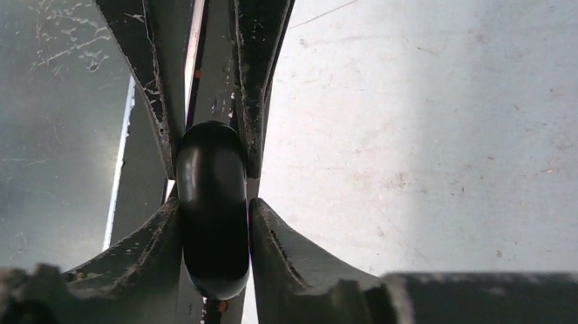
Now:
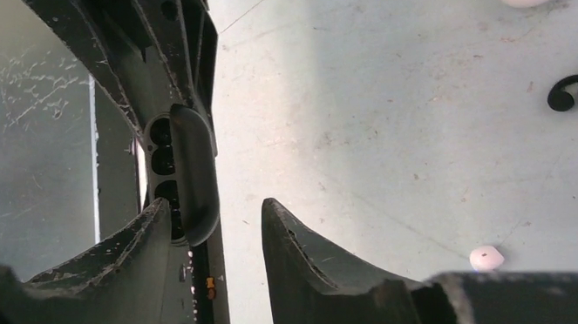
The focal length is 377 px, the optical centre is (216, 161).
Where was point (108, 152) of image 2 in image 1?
[141, 123]
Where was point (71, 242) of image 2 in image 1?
[81, 209]
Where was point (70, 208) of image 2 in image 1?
[87, 173]
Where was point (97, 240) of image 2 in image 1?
[110, 219]
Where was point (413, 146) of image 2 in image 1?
[505, 219]
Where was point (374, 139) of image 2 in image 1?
[458, 197]
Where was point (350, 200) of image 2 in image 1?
[411, 257]
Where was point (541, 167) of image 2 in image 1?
out of view
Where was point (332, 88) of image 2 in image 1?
[422, 124]
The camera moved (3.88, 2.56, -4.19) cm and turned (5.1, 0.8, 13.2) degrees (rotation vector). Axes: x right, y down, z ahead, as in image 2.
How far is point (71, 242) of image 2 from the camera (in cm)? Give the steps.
Same point in image 1: (81, 209)
Lens distortion: small
With the camera's turn undone = (81, 209) rotated by (-5.1, -0.8, -13.2) degrees = (91, 275)
Disparity in y = 275 - 242 = 33 px
Pixels from centre = 275 - 161 = 114 px
Depth = (focal length * move down - pixels from centre * move ahead) / disparity = (377 * 2.56 - 114 * (-4.19)) / 33 = (965.12 - (-477.66)) / 33 = 1442.78 / 33 = 43.7 cm
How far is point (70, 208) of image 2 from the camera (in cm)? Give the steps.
Same point in image 1: (87, 173)
Lens distortion: small
With the camera's turn undone = (87, 173) rotated by (-5.1, -0.8, -13.2) degrees = (90, 237)
Disparity in y = 237 - 208 = 29 px
Pixels from centre = 237 - 161 = 76 px
Depth = (focal length * move down - pixels from centre * move ahead) / disparity = (377 * 2.56 - 76 * (-4.19)) / 29 = (965.12 - (-318.44)) / 29 = 1283.56 / 29 = 44.3 cm
